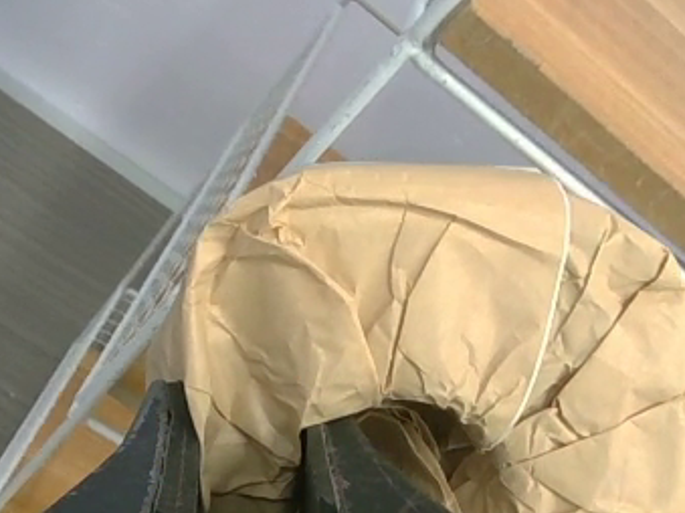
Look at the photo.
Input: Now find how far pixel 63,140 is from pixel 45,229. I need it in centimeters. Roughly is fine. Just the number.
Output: 9
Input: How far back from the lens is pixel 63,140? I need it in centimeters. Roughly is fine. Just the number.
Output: 63
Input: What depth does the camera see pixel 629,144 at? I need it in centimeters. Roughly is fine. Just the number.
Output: 15
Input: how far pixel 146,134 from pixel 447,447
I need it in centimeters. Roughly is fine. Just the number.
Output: 56
